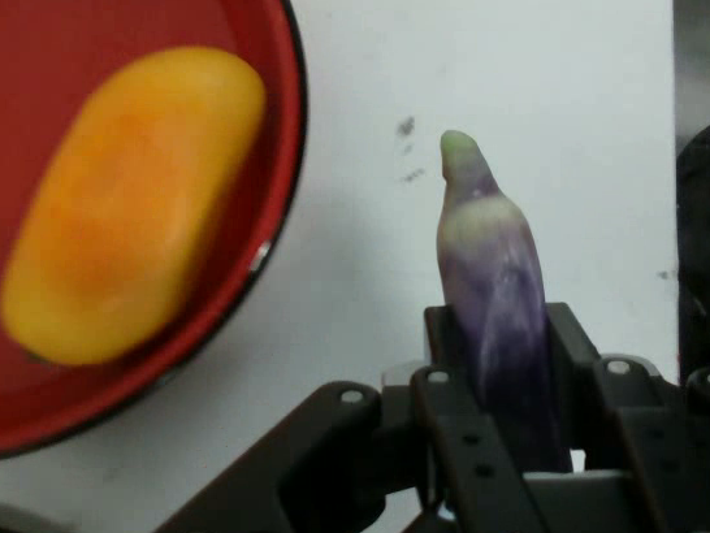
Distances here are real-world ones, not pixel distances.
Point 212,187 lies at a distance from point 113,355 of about 6.4 cm.
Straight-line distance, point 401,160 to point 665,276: 11.0 cm.
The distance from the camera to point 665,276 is 30.0 cm.
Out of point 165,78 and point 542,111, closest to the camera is point 165,78.
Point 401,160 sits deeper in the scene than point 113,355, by 4.4 cm.
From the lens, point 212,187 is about 27.0 cm away.
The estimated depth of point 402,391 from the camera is 16.1 cm.
